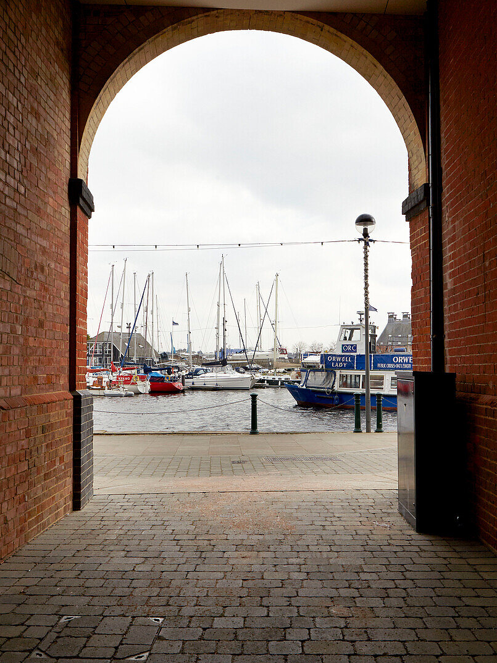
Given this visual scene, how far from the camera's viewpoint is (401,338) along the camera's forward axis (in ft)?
244

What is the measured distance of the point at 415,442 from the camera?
14.4ft

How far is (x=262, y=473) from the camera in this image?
732 cm

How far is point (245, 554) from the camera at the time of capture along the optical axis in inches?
153

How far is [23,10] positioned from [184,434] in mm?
9206

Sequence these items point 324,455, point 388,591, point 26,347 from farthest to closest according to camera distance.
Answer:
point 324,455, point 26,347, point 388,591

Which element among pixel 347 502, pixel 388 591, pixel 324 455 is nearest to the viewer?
pixel 388 591

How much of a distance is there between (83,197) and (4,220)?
5.39ft

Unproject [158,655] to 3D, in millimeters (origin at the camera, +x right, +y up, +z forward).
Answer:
(-450, -1630, 2561)

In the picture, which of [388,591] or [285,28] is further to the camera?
[285,28]

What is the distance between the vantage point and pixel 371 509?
5.01m

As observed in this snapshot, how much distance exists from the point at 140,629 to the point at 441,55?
5.63 meters

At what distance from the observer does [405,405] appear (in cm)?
467

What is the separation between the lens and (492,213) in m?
3.98

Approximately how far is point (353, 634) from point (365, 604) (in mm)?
356

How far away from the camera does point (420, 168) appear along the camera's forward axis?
5497 mm

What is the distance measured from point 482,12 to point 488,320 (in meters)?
2.52

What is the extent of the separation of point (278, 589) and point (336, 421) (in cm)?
2344

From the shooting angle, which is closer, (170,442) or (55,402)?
(55,402)

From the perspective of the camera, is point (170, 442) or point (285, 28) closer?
point (285, 28)

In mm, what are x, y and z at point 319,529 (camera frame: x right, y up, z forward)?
(616, -1716, 4414)

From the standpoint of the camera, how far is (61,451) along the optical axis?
4.82m

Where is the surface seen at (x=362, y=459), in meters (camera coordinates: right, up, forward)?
(1.94, -2.17, 8.63)
